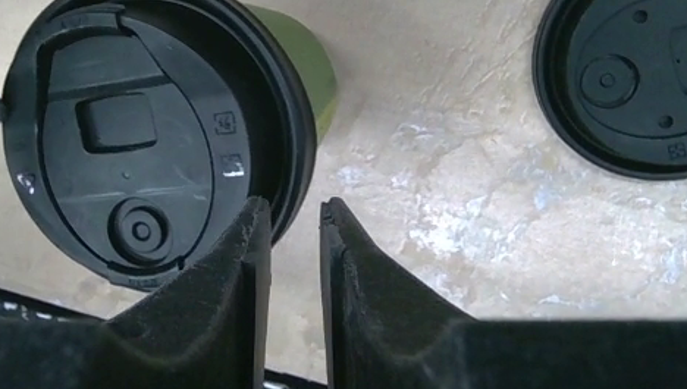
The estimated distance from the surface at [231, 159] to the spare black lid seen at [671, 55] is 16.3 cm.
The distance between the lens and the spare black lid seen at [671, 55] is 22.4 cm.
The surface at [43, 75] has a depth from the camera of 15.4 cm.
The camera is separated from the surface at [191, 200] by 15.7 cm.
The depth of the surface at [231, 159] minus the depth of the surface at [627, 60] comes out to -7.4 cm.
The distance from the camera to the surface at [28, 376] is 3.2 cm.
